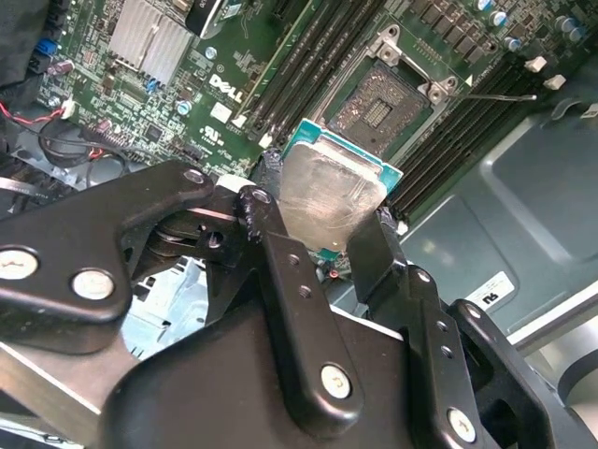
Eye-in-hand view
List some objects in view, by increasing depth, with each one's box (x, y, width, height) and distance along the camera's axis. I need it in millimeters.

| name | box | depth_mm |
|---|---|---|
| black RAM slot | [275, 0, 111, 143] | 241 |
| silver heatsink | [109, 0, 83, 84] | 246 |
| black RAM slot | [250, 0, 85, 130] | 256 |
| green motherboard | [40, 0, 558, 175] | 258 |
| black RAM slot | [263, 1, 97, 128] | 265 |
| metal CPU socket | [330, 64, 99, 93] | 270 |

